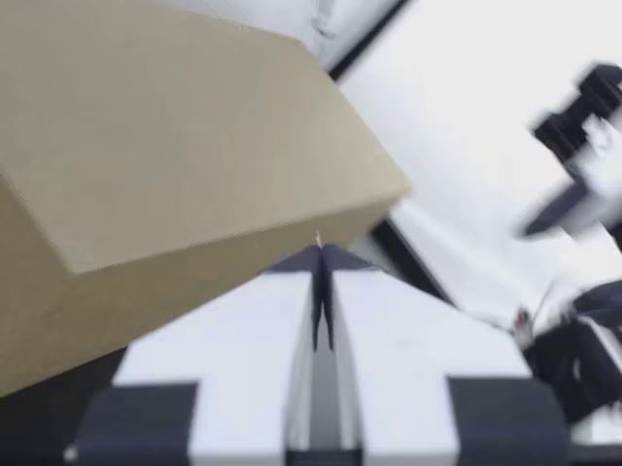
Query: How far is point <95, 155> from me, looking through this camera, in millimetres? A rough figure will do.
Result: 273
Query: How far is point <262, 105> from me, looking through this camera, in millimetres? A rough figure will do.
Result: 438
Query: How far is point <284, 68> from me, looking through this camera, in millimetres? A rough figure will do.
Result: 518
